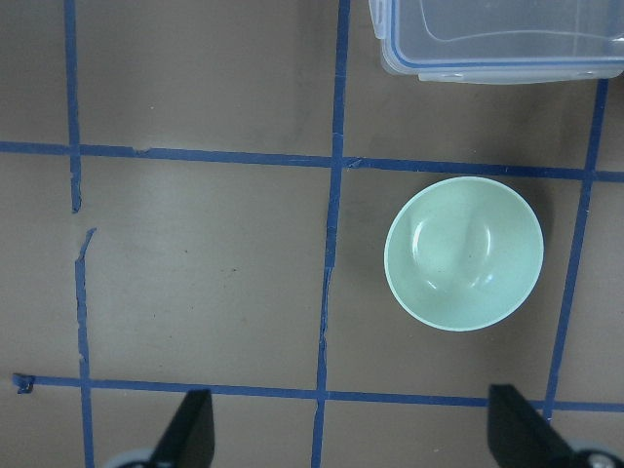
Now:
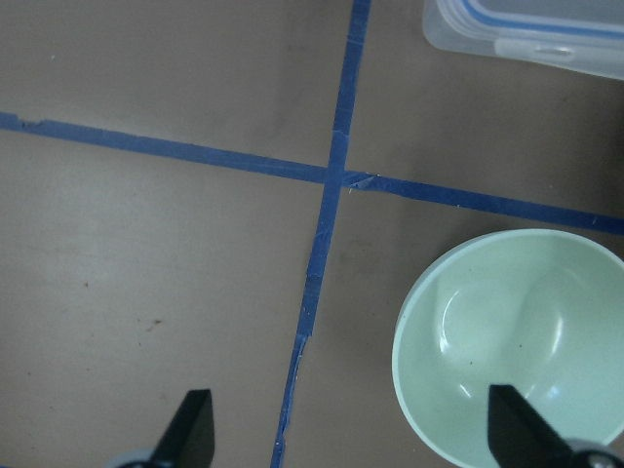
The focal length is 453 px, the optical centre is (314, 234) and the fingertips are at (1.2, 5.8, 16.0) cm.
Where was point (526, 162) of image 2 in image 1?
[457, 138]
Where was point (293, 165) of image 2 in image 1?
[310, 157]
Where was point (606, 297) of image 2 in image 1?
[515, 218]
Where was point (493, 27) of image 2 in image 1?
[415, 68]
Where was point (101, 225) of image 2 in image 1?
[192, 211]
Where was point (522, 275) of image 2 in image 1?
[462, 209]
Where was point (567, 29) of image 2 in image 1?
[459, 64]
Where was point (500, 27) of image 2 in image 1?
[419, 68]
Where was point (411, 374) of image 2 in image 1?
[400, 280]
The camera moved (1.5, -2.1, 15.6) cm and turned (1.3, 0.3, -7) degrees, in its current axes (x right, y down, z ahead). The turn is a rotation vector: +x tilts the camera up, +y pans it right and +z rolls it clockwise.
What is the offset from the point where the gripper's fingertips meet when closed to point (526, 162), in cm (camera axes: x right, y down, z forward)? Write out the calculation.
Match in image 1: (457, 138)
Lens distortion: small
With the camera's turn undone = (457, 138) rotated by (-1.3, -0.3, 7) degrees = (464, 167)
Shift in x = 464 - 526 = -62 px
Pixels from centre = 464 - 314 = 150 px
Depth = (focal length * move right - pixels from centre * move ahead) / shift = (453 * 1.5 - 150 * 15.6) / (-62) = (679.5 - 2340) / (-62) = -1660.5 / (-62) = 26.8 cm
Right of the camera = (x - centre x) * depth / focal length = (526 - 314) * 26.8 / 453 = 12.5 cm
Down from the camera = (y - centre y) * depth / focal length = (162 - 234) * 26.8 / 453 = -4.3 cm
Offset = (right, down, depth) - fingertips = (12.5, -4.3, 26.8) - (1.2, 5.8, 16.0) = (11.3, -10.1, 10.8) cm
Is that point where the fingertips would close? no
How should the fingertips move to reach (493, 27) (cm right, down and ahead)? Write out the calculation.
Match in image 1: (415, 68)
Lens distortion: small
With the camera's turn undone = (415, 68) rotated by (-1.3, -0.3, 7) degrees = (430, 93)
Shift in y = 93 - 27 = 66 px
Pixels from centre = 93 - 234 = -141 px
Depth = (focal length * move down - pixels from centre * move ahead) / shift = (453 * (-2.1) - (-141) * 15.6) / 66 = (-951.3 - (-2199.6)) / 66 = 1248.3 / 66 = 18.9 cm
Right of the camera = (x - centre x) * depth / focal length = (493 - 314) * 18.9 / 453 = 7.5 cm
Down from the camera = (y - centre y) * depth / focal length = (27 - 234) * 18.9 / 453 = -8.6 cm
Offset = (right, down, depth) - fingertips = (7.5, -8.6, 18.9) - (1.2, 5.8, 16.0) = (6.3, -14.4, 2.9) cm
Is that point where the fingertips would close? no
